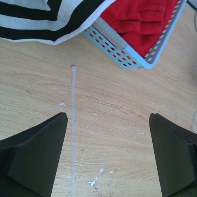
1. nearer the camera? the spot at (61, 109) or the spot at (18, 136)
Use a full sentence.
Of the spot at (18, 136) and the spot at (61, 109), the one nearer the lens is the spot at (18, 136).
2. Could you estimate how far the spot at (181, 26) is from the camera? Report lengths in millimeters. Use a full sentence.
The spot at (181, 26) appears at a camera distance of 441 millimetres.
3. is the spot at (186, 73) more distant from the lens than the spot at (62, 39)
yes
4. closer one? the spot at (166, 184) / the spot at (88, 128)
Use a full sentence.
Of the spot at (166, 184) and the spot at (88, 128), the camera is closer to the spot at (166, 184).
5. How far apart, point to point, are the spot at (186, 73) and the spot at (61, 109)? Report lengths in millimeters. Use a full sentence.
A straight line from the spot at (186, 73) to the spot at (61, 109) would be 369 millimetres long.
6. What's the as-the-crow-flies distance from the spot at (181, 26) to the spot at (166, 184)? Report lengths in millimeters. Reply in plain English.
Straight-line distance, the spot at (181, 26) to the spot at (166, 184): 470 millimetres.
